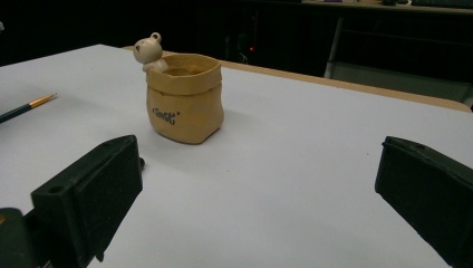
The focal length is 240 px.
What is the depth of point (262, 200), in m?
0.196
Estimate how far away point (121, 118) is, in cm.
30.7
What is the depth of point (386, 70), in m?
1.418
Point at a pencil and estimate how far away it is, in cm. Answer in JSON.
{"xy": [38, 102], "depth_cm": 33.5}
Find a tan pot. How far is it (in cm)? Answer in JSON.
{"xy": [184, 88], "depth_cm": 22.2}
